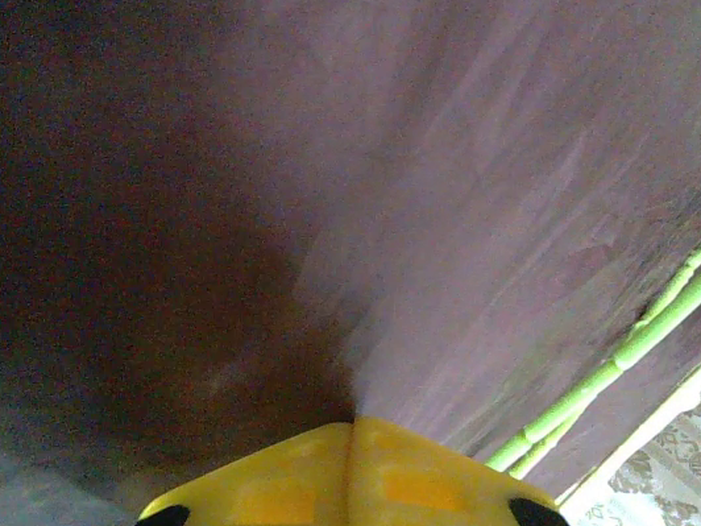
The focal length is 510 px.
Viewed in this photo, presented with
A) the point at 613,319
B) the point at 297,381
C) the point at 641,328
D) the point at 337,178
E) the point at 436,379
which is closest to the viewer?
the point at 337,178

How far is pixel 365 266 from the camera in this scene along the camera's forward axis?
72 millimetres

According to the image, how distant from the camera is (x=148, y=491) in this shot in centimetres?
7.7

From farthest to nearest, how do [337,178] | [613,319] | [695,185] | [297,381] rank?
[613,319] > [695,185] > [297,381] > [337,178]

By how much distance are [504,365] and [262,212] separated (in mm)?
95

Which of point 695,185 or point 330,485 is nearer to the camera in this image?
point 330,485

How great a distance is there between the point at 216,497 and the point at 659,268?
0.152m

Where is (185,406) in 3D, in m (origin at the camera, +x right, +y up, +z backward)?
(-0.022, -0.019, -0.069)

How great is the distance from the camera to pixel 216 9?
1.56 inches

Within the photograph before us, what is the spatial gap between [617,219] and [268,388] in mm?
88

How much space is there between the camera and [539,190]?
0.288 ft

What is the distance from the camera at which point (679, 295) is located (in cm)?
18.2

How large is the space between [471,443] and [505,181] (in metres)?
0.104

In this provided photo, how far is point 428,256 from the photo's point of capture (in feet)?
0.262

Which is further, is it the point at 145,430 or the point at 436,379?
the point at 436,379

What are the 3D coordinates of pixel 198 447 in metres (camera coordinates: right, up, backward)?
(-0.023, -0.028, -0.076)

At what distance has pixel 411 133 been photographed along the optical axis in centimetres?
6.1

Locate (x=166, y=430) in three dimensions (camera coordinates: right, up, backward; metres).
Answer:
(-0.025, -0.023, -0.070)

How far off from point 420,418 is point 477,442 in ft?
0.172

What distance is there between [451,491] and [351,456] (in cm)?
1.5

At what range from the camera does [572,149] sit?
0.086 meters

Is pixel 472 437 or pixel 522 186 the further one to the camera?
pixel 472 437

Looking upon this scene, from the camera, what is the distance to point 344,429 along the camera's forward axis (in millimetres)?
86
